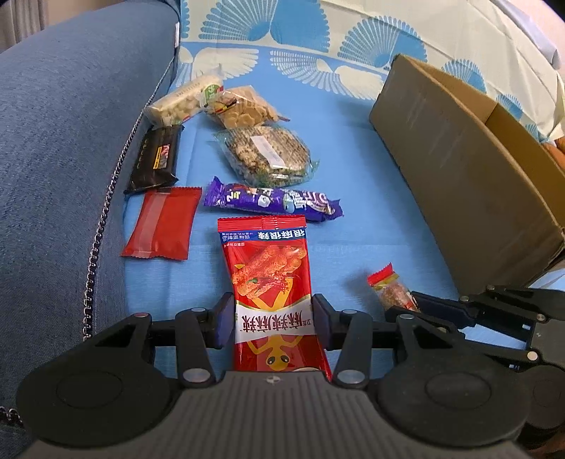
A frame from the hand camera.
Question: Given 200 mm, is the spot at pixel (178,151) nearer the camera than that?
Answer: No.

Question: Between the dark blue upholstered bolster at (70,141) and the plain red packet at (160,226), what's closest to the camera?
Answer: dark blue upholstered bolster

Question: depth of the blue bed sheet at (370,197)
(Unit: millimetres) Roughly is fine. Digits only.
Answer: 275

Question: Does the camera see the red spicy-snack packet at (272,282) at a greater distance than the purple snack bar at (273,201)?
Answer: No.

Question: Hey, which is nearer the camera, the pale nut bar at (180,102) or the spot at pixel (101,159)?
Answer: spot at pixel (101,159)

Question: Please report the distance between the lens and the black bar at (155,159). (Unit: millimetres) Roughly is fine. Digits only.
Answer: 239

Question: Which has the lower depth value, the spot at pixel (370,156) or the spot at pixel (146,260)?
Answer: spot at pixel (146,260)

